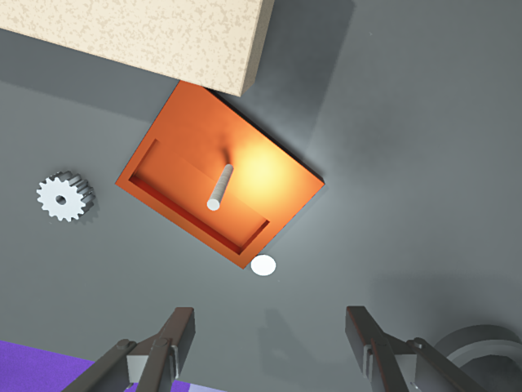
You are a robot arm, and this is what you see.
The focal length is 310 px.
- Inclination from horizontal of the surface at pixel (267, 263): 0°
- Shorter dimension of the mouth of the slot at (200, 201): 1.6 inches
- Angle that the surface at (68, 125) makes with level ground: 0°
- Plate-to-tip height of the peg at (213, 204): 2.4 inches
